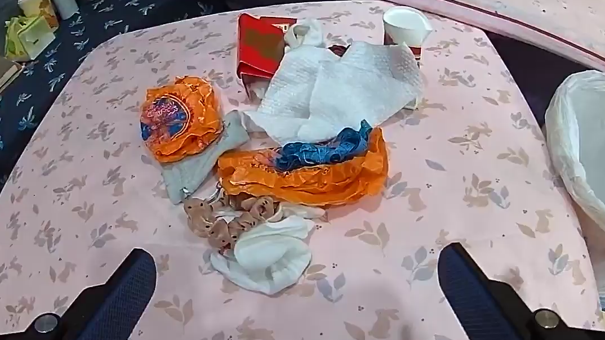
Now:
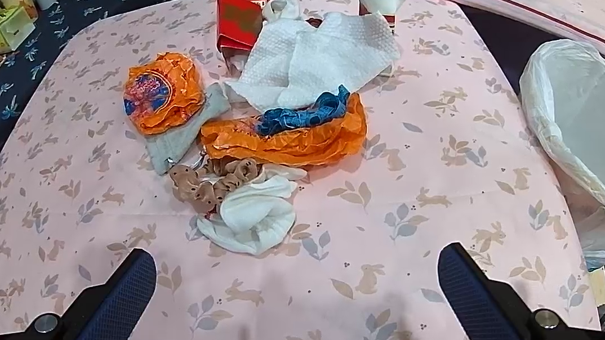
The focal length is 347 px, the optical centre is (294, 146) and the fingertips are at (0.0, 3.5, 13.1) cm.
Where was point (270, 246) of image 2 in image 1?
[284, 286]
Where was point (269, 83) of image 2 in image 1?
[290, 114]
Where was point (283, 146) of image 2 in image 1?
[302, 183]
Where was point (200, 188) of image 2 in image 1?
[214, 226]
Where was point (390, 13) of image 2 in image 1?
[416, 44]
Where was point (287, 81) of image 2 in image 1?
[308, 113]
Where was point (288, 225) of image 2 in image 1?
[303, 265]
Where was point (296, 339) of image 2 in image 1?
out of view
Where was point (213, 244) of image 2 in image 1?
[226, 279]
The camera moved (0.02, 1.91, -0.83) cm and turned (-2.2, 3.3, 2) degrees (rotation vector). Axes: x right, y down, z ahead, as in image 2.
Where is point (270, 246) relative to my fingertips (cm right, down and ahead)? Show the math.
Match in image 1: (284, 286)
Lens distortion: too large to triangulate
Depth ~ 24.9 cm
Right of the camera ~ -1.8 cm
Down from the camera ~ 7.4 cm
Offset = (right, down, depth) - fingertips = (-1.8, 7.4, 24.9) - (0.0, 3.5, 13.1) = (-1.8, 3.9, 11.8) cm
Between the fingers? no
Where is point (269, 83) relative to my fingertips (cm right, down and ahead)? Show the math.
Match in image 1: (290, 114)
Lens distortion: small
Corrected for the turn = (290, 114) rotated by (2.2, -3.3, -2) degrees = (269, 101)
Shift in y = 101 - 83 = 18 px
Pixels from centre = 101 - 146 = -45 px
Depth = (focal length * move down - pixels from centre * move ahead) / shift = (347 * 1.91 - (-45) * (-0.83)) / 18 = (662.77 - 37.35) / 18 = 625.42 / 18 = 34.7 cm
Right of the camera = (x - centre x) * depth / focal length = (269 - 294) * 34.7 / 347 = -2.5 cm
Down from the camera = (y - centre y) * depth / focal length = (83 - 146) * 34.7 / 347 = -6.3 cm
Offset = (right, down, depth) - fingertips = (-2.5, -6.3, 34.7) - (0.0, 3.5, 13.1) = (-2.5, -9.8, 21.6) cm
Between the fingers? no
